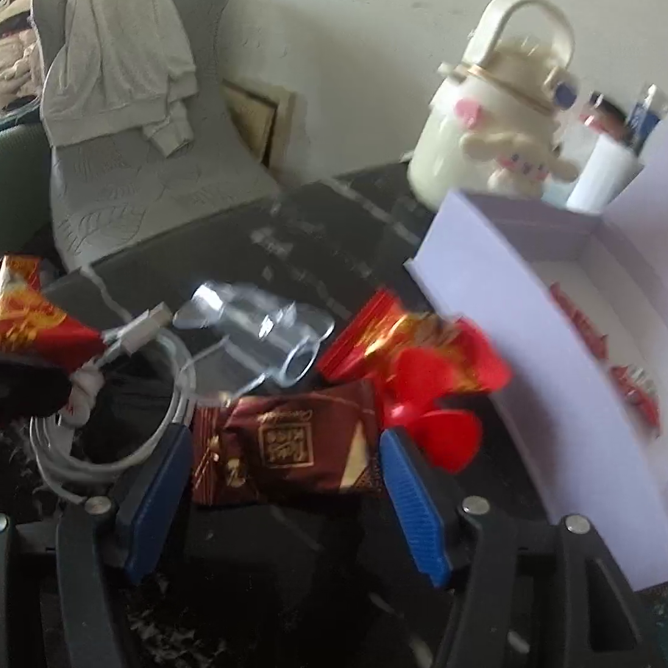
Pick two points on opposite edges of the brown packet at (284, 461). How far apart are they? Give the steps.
Actual size ≈ 3.5 cm
Endpoints: (279, 395), (288, 497)
Size in the image = √((288 - 279)² + (497 - 395)²) = 102 px
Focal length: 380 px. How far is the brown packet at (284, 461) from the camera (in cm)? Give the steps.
Distance = focal length × actual size / size in the image = 380 × 3.5 / 102 = 13.0 cm
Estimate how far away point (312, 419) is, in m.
0.124
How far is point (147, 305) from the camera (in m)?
0.170
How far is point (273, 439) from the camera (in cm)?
12.1
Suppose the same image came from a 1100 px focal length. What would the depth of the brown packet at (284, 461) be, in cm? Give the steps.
Distance = focal length × actual size / size in the image = 1100 × 3.5 / 102 = 37.7 cm
